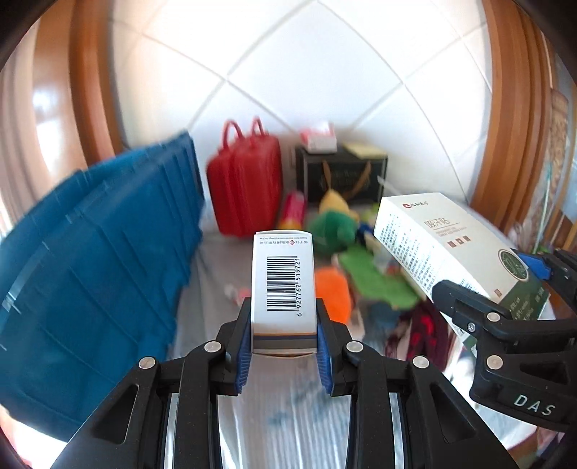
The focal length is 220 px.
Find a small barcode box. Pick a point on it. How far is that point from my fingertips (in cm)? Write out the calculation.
Where the fingertips would meet: at (284, 303), depth ≈ 13.1 cm
Small barcode box: at (283, 313), depth ≈ 9.4 cm
Forward = object depth - fingertip depth = 9.4 - 13.1 = -3.7 cm
Right of the fingertips ≈ 0.0 cm
Down from the fingertips ≈ -0.5 cm
Total distance = √(forward² + right² + down²) = √((-3.7)² + 0.0² + (-0.5)²) = 3.7 cm
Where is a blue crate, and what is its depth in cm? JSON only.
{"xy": [99, 267], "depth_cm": 15.8}
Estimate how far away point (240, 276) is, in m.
0.480
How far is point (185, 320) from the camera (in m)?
0.391
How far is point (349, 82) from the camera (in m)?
0.548
